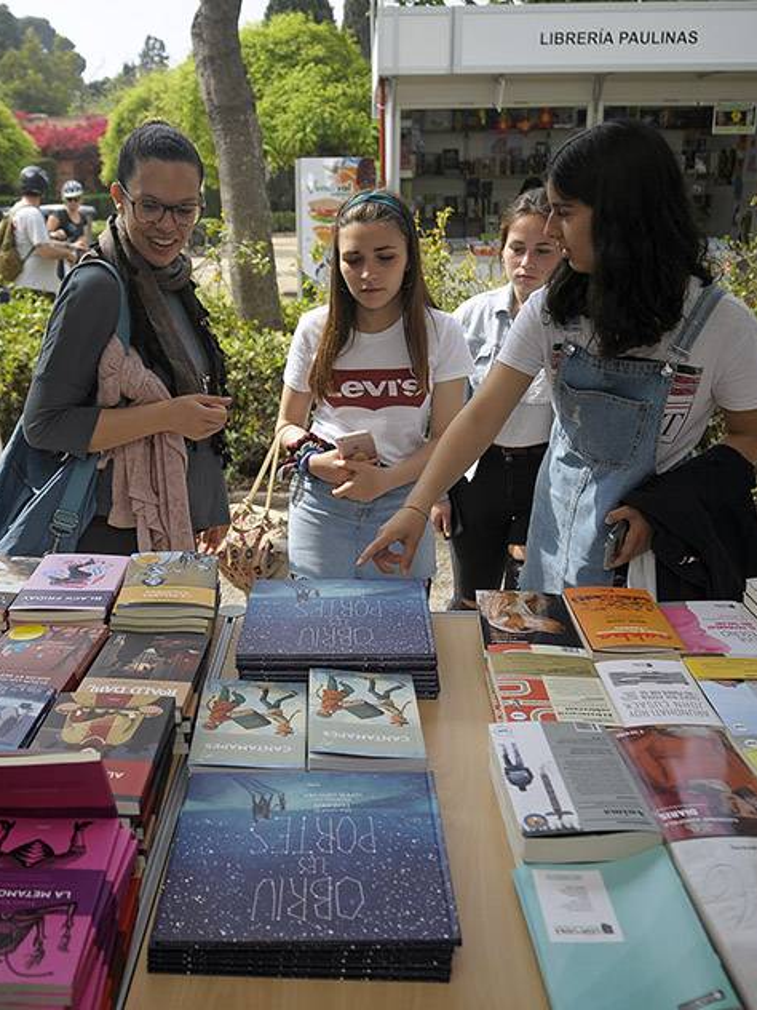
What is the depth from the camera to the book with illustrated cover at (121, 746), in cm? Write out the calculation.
Edge pixels: (29, 747), (173, 747)
Physical size parallel to the image plane ≈ 21.9 cm
Size in the image = 173 − 29 = 144 px
Focal length ≈ 970 px
Depth = focal length × physical size ÷ size in the image = 970 × 21.9 ÷ 144 = 147.5 cm
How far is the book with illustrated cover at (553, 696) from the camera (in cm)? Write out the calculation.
Edge pixels: (491, 699), (608, 701)
Physical size parallel to the image plane ≈ 19.6 cm
Size in the image = √((608 − 491)² + (701 − 699)²) = 117 px
Depth = focal length × physical size ÷ size in the image = 970 × 19.6 ÷ 117 = 162.5 cm
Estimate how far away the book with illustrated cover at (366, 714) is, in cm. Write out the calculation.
Edge pixels: (306, 725), (422, 725)
Physical size parallel to the image plane ≈ 18.9 cm
Size in the image = 422 − 306 = 116 px
Depth = focal length × physical size ÷ size in the image = 970 × 18.9 ÷ 116 = 158.0 cm
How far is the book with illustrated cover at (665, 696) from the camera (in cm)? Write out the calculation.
Edge pixels: (595, 664), (720, 723)
Physical size parallel to the image plane ≈ 23.0 cm
Size in the image = √((720 − 595)² + (723 − 664)²) = 138 px
Depth = focal length × physical size ÷ size in the image = 970 × 23.0 ÷ 138 = 161.7 cm
